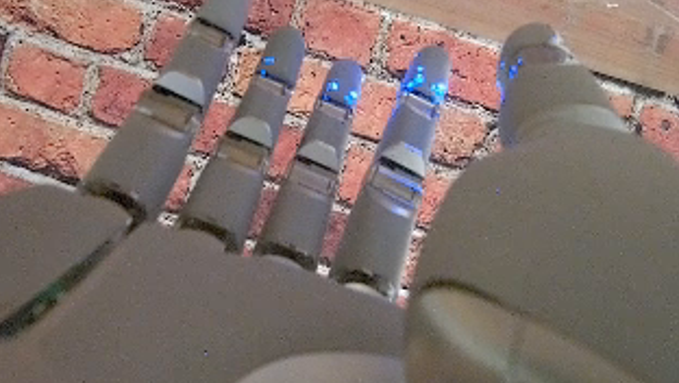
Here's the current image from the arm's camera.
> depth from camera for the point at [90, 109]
517 millimetres
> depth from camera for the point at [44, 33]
503 millimetres
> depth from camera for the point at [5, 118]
512 millimetres
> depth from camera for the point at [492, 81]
534 millimetres
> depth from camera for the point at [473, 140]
542 millimetres
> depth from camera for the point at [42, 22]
501 millimetres
